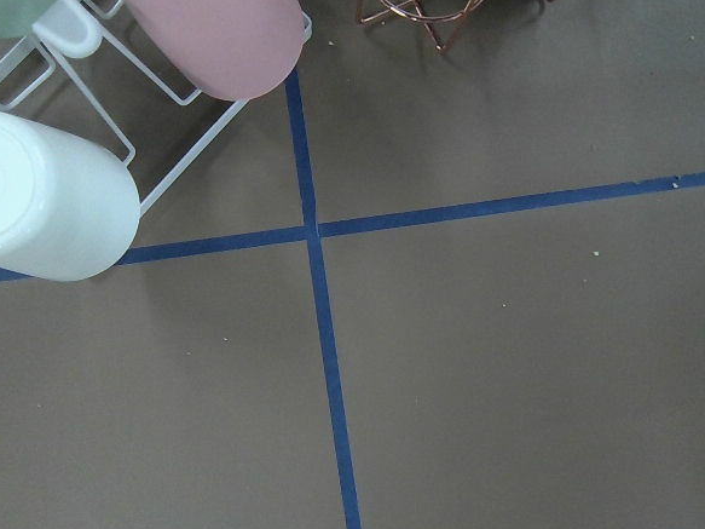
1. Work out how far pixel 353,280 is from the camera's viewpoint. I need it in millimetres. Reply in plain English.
Pixel 353,280 appears at a camera distance of 384 mm.
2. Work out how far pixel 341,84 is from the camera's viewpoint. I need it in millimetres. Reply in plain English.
Pixel 341,84 appears at a camera distance of 390 mm.
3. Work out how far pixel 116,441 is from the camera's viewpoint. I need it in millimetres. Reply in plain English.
Pixel 116,441 appears at a camera distance of 367 mm.
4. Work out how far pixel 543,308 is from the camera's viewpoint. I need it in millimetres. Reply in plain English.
Pixel 543,308 appears at a camera distance of 393 mm.
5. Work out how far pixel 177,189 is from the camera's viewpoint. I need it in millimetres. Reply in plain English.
Pixel 177,189 appears at a camera distance of 379 mm.
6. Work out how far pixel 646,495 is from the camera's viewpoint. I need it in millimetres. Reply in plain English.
Pixel 646,495 appears at a camera distance of 392 mm.
